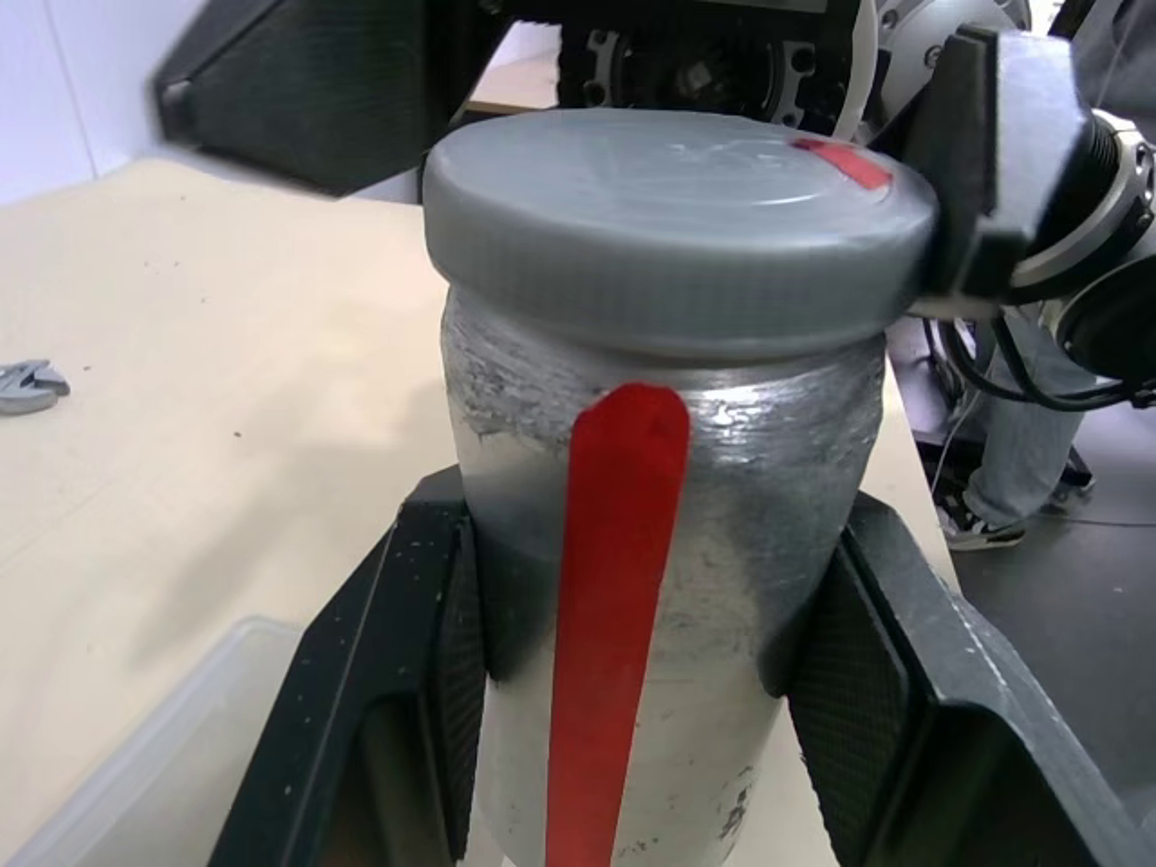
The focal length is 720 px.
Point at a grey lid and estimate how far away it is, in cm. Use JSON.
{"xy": [696, 261], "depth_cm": 5.3}
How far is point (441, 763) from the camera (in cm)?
6.2
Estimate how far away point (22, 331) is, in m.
0.427
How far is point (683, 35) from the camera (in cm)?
11.8
